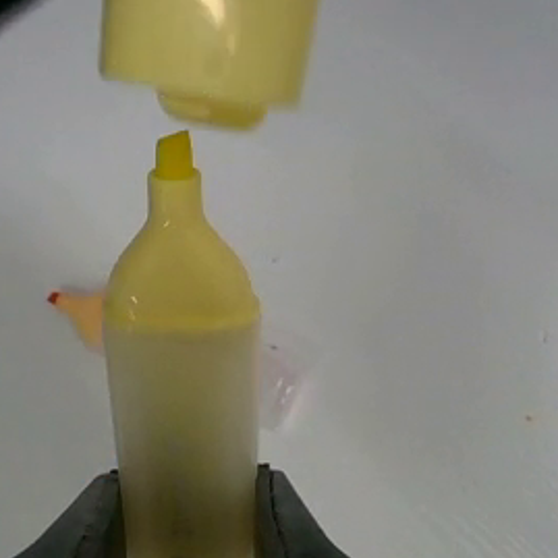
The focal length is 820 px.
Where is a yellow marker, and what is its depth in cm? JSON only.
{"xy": [183, 308], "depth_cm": 11.5}
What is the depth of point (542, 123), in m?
0.281
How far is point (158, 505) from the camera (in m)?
0.135
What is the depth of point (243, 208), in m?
0.305
